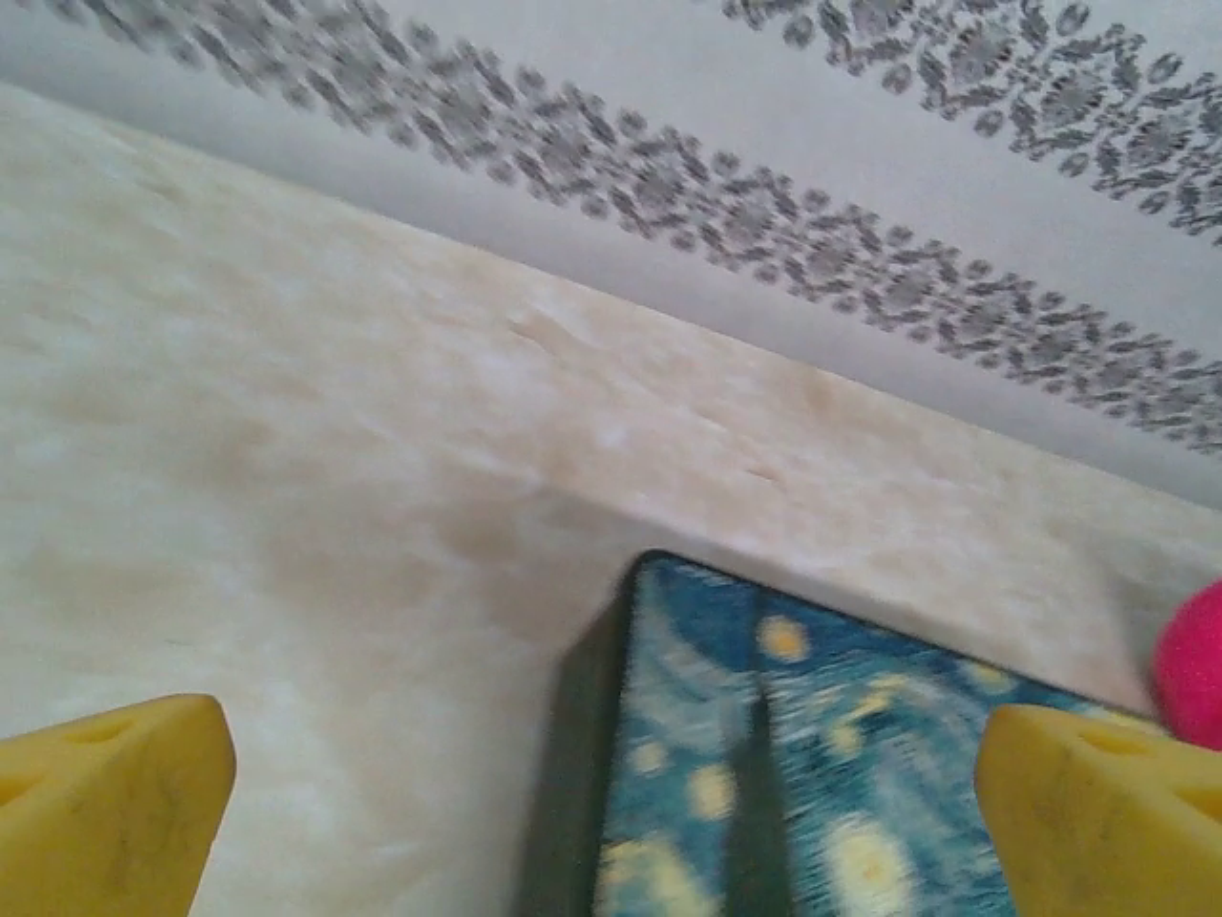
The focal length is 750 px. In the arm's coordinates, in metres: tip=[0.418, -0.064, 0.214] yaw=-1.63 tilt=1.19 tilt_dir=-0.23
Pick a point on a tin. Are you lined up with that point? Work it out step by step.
Tin: pixel (764, 767)
Where the gripper would land if lowered straight down: below the picture
Gap right in the picture ≈ 0.101 m
Gap up in the picture ≈ 0.044 m
Picture right, in the arm's axes = (cos(yaw), sin(yaw)) = (cos(-1.63), sin(-1.63)) = (-0.059, -0.998)
Picture up, in the arm's axes = (-sin(yaw), cos(yaw)) = (0.998, -0.059)
Move = gap right × picture right + gap up × picture up = 0.101 × (-0.059, -0.998) + 0.044 × (0.998, -0.059) = (0.038, -0.103) m
Goal = tip + move = (0.418, -0.064) + (0.038, -0.103) = (0.456, -0.167) m
Length of the move = √(0.038² + (-0.103)²) = 0.110 m
Lined up (within 0.02 m)? 0.110 ≥ 0.02, so no
